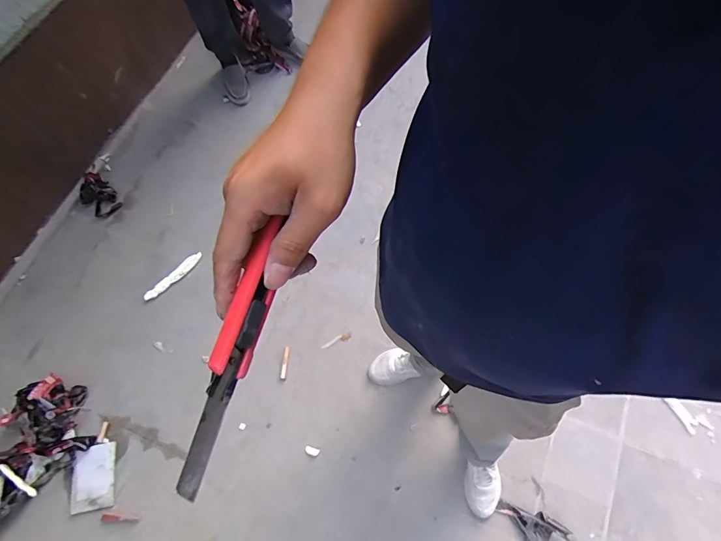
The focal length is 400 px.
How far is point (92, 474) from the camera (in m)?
1.26
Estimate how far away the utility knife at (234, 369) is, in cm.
26.3
